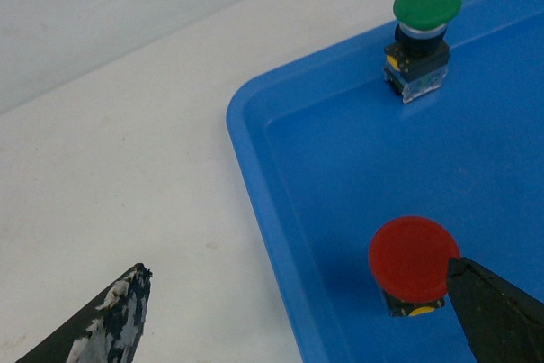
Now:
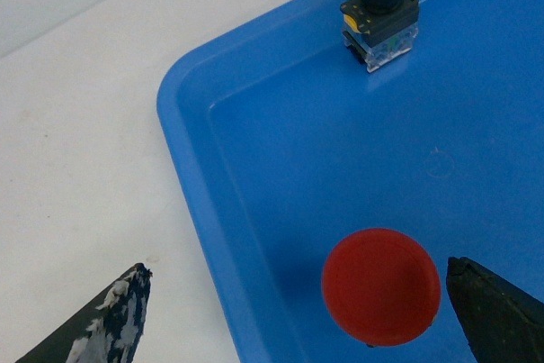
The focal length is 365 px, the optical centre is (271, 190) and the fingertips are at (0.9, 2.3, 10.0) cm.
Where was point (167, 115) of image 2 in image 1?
[235, 126]
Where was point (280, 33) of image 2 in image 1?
[331, 67]
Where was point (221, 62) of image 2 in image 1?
[280, 87]
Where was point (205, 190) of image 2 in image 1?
[266, 188]
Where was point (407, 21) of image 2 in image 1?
[439, 63]
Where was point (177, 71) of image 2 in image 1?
[244, 92]
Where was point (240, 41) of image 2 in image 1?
[298, 71]
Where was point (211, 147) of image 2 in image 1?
[268, 155]
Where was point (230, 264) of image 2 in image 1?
[287, 250]
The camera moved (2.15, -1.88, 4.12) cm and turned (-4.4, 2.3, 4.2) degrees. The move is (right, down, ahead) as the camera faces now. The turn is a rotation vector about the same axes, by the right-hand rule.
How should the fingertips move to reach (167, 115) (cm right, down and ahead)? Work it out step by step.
Match in image 1: (235, 126)
Lens distortion: small
With the camera's turn undone = (235, 126) rotated by (4.4, -2.3, -4.2) degrees = (214, 100)
Shift in x = 214 - 167 = 47 px
Pixels from centre = 214 - 271 = -57 px
Depth = (focal length × move right - pixels from centre × move ahead) / shift = (365 × 2.15 - (-57) × 4.12) / 47 = (784.75 - (-234.84)) / 47 = 1019.59 / 47 = 21.7 cm
Right of the camera = (x - centre x) × depth / focal length = (167 - 271) × 21.7 / 365 = -6.2 cm
Down from the camera = (y - centre y) × depth / focal length = (115 - 190) × 21.7 / 365 = -4.5 cm
From the fingertips = (right, down, depth) - fingertips = (-6.2, -4.5, 21.7) - (0.9, 2.3, 10.0) = (-7.1, -6.8, 11.7) cm
Between the fingers? no
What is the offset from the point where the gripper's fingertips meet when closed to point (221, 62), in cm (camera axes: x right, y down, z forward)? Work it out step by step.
Match in image 1: (280, 87)
Lens distortion: small
With the camera's turn undone = (280, 87) rotated by (4.4, -2.3, -4.2) degrees = (257, 56)
Shift in x = 257 - 221 = 36 px
Pixels from centre = 257 - 271 = -14 px
Depth = (focal length × move right - pixels from centre × move ahead) / shift = (365 × 2.15 - (-14) × 4.12) / 36 = (784.75 - (-57.68)) / 36 = 842.43 / 36 = 23.4 cm
Right of the camera = (x - centre x) × depth / focal length = (221 - 271) × 23.4 / 365 = -3.2 cm
Down from the camera = (y - centre y) × depth / focal length = (62 - 190) × 23.4 / 365 = -8.2 cm
From the fingertips = (right, down, depth) - fingertips = (-3.2, -8.2, 23.4) - (0.9, 2.3, 10.0) = (-4.1, -10.5, 13.4) cm
Between the fingers? no
